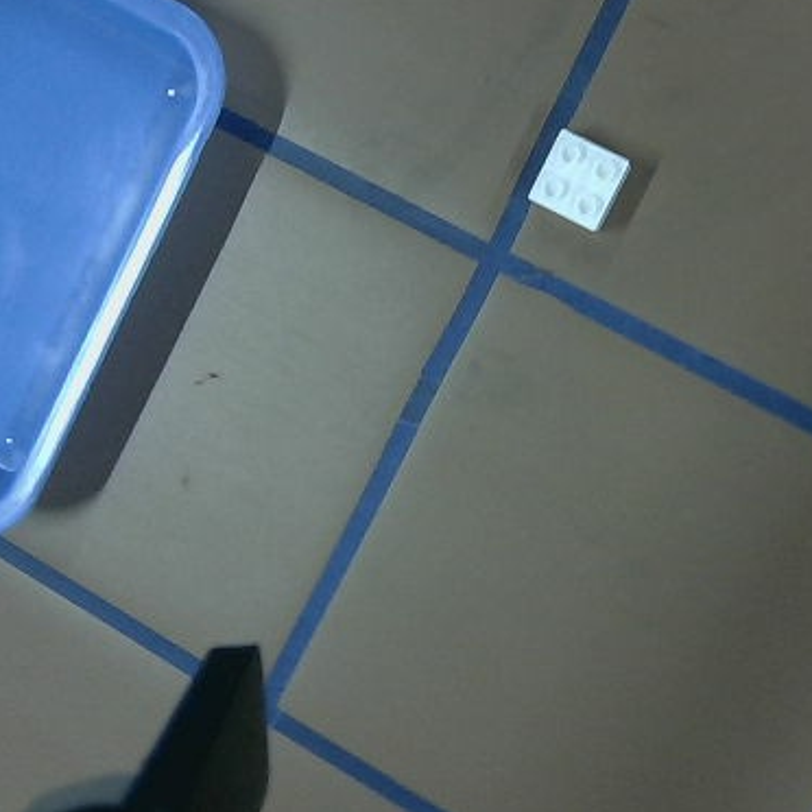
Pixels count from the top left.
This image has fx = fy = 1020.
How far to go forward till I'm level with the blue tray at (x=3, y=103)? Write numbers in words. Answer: thirty-four centimetres
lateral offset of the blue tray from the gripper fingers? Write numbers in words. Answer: left twenty-five centimetres
